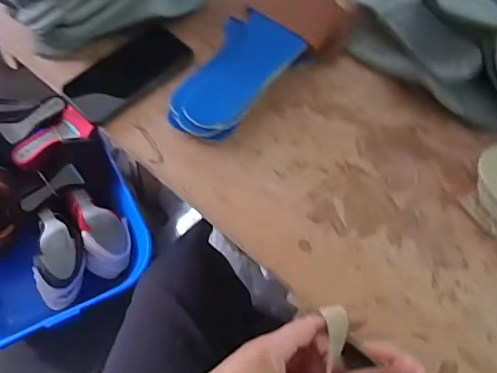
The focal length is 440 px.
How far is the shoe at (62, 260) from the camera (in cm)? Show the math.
Edge pixels: (64, 219), (51, 310)
Actual size across the view ≈ 22.8 cm
Size in pixels = √((64 − 51)² + (310 − 219)²) = 92 px
Depth = focal length × actual size / size in pixels = 440 × 22.8 / 92 = 109.0 cm
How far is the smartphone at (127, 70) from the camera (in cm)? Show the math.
Edge pixels: (77, 109), (179, 38)
Actual size across the view ≈ 15.7 cm
Size in pixels = √((179 − 77)² + (109 − 38)²) = 124 px
Depth = focal length × actual size / size in pixels = 440 × 15.7 / 124 = 55.7 cm
